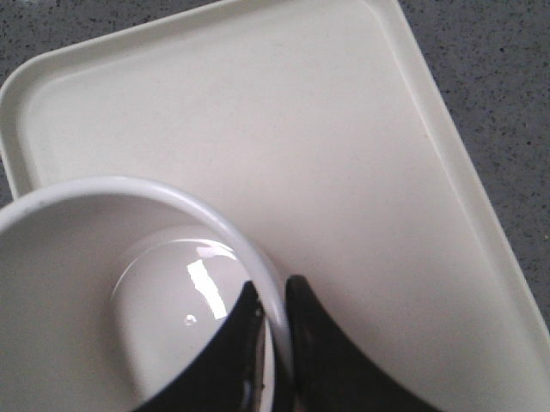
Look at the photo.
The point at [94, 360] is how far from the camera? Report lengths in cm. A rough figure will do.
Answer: Approximately 16 centimetres.
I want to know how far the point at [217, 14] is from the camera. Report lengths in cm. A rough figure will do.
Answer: Maybe 23 centimetres.
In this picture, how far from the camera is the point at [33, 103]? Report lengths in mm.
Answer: Its depth is about 219 millimetres.
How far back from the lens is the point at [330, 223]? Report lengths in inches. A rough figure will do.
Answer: Roughly 9 inches from the viewpoint.
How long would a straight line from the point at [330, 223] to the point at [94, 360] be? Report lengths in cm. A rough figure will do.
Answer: They're about 12 centimetres apart.
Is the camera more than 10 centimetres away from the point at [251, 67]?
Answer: Yes.
